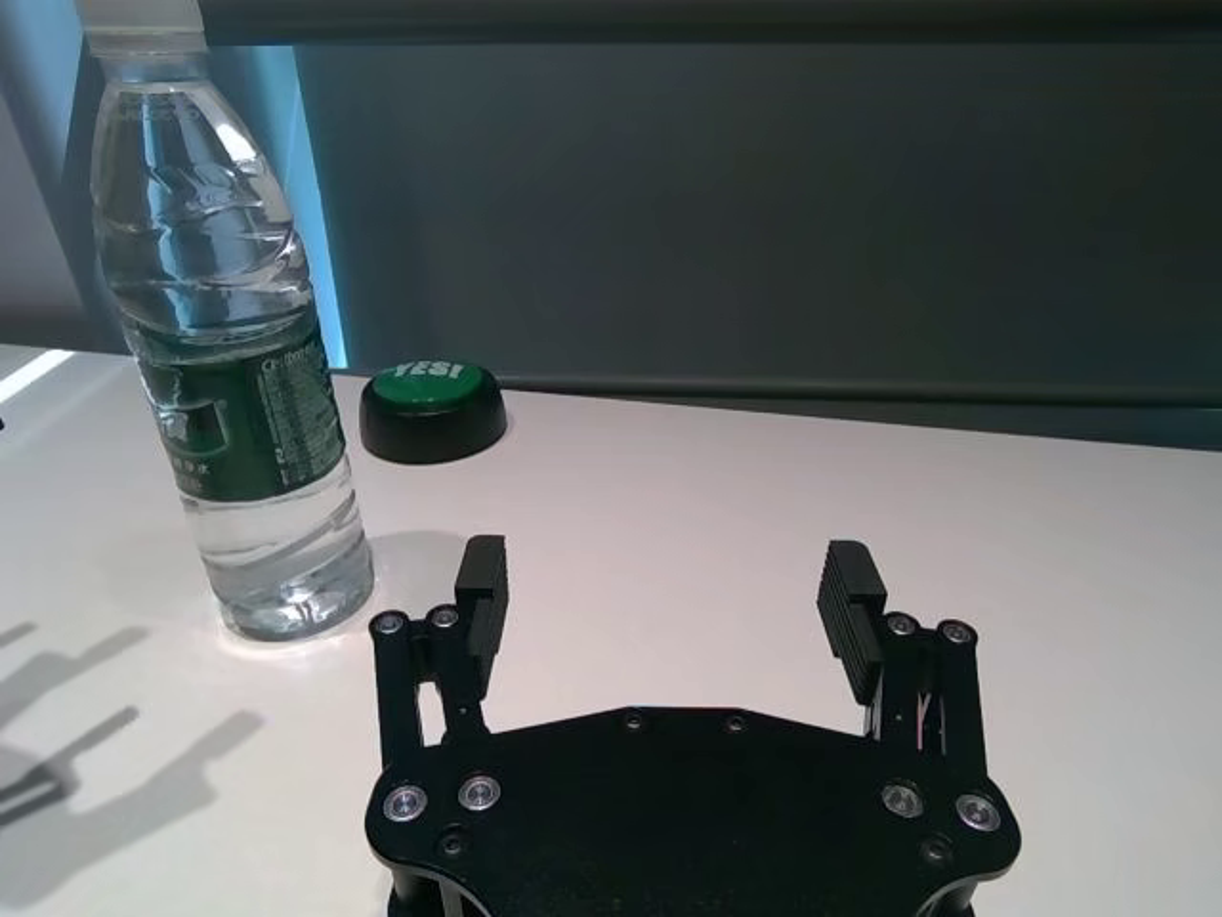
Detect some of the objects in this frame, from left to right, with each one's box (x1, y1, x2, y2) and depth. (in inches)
1. clear plastic water bottle: [78, 0, 372, 640], 9.1 in
2. green and black button: [361, 359, 506, 464], 16.1 in

